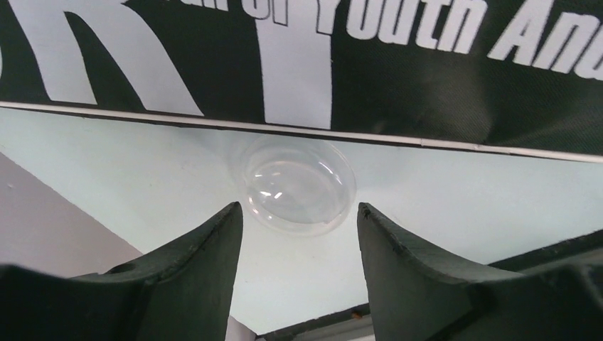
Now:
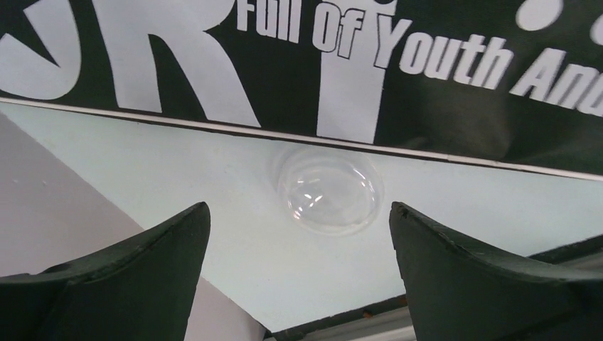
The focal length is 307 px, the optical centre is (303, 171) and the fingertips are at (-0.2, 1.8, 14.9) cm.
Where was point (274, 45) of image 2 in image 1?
[202, 14]
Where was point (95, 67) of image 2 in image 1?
[17, 54]
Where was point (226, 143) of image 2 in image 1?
[177, 136]
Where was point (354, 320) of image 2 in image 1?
[343, 320]
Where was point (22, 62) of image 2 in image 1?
out of view
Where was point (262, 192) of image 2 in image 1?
[224, 189]
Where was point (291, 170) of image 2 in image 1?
[250, 164]
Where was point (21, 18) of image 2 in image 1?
out of view
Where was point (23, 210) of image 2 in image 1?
out of view
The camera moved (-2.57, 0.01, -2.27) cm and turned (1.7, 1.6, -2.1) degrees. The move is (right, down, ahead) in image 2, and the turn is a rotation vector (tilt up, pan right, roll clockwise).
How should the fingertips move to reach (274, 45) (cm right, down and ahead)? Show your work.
Match in image 1: (202, 14)
Lens distortion: small
With the camera's turn undone = (202, 14) rotated by (-1.7, -1.6, 2.1) degrees = (200, 20)
Shift in x = 200 - 274 = -74 px
Pixels from centre = 200 - 303 = -103 px
Depth = (focal length · move right - pixels from centre · move ahead) / shift = (307 · (-2.57) - (-103) · (-2.27)) / (-74) = (-788.99 - 233.81) / (-74) = -1022.8 / (-74) = 13.8 cm
Right of the camera = (x - centre x) · depth / focal length = (274 - 303) · 13.8 / 307 = -1.3 cm
Down from the camera = (y - centre y) · depth / focal length = (45 - 171) · 13.8 / 307 = -5.7 cm
From the fingertips = (right, down, depth) - fingertips = (-1.3, -5.7, 13.8) - (-0.2, 1.8, 14.9) = (-1.1, -7.5, -1.1) cm
Would closing now pinch that exact spot? no
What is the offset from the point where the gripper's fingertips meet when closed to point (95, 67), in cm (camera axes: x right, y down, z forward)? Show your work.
Match in image 1: (17, 54)
Lens distortion: small
With the camera's turn undone = (17, 54) rotated by (-1.7, -1.6, 2.1) degrees = (8, 51)
Shift in x = 8 - 95 = -87 px
Pixels from centre = 8 - 303 = -295 px
Depth = (focal length · move right - pixels from centre · move ahead) / shift = (307 · (-2.57) - (-295) · (-2.27)) / (-87) = (-788.99 - 669.65) / (-87) = -1458.64 / (-87) = 16.8 cm
Right of the camera ≈ -11.5 cm
Down from the camera ≈ -5.8 cm
From the fingertips = (right, down, depth) - fingertips = (-11.5, -5.8, 16.8) - (-0.2, 1.8, 14.9) = (-11.3, -7.6, 1.9) cm
Would closing now pinch that exact spot? no
